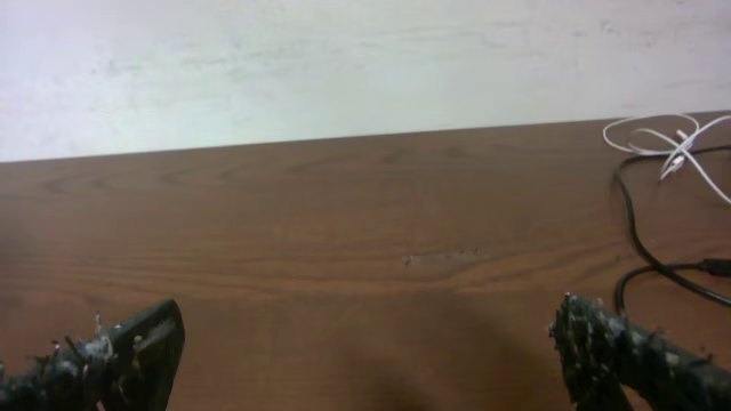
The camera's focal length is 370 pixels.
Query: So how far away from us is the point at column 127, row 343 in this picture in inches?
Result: about 2.9 inches
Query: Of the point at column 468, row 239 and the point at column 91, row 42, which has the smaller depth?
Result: the point at column 468, row 239
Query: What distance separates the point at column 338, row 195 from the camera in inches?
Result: about 18.3 inches
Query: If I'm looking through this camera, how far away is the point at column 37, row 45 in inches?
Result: about 22.3 inches
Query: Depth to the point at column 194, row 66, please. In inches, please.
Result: about 22.5 inches
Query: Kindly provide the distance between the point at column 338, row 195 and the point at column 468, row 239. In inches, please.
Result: about 6.8 inches
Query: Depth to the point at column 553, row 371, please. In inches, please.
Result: about 9.8 inches
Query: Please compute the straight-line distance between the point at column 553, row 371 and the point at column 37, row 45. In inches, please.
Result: about 31.2 inches
